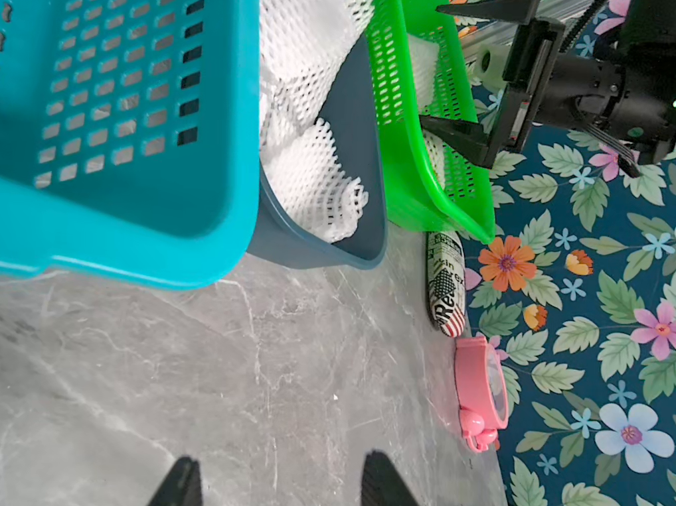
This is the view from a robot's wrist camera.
find the forward offset of the grey bin located at (286, 233) from the fingertips along the tool axis
In metres, please. A rough figure will do. Reply in plain English.
Answer:
Measured along the approach axis, the fingertips are short of the grey bin located at (286, 233) by 0.15 meters.
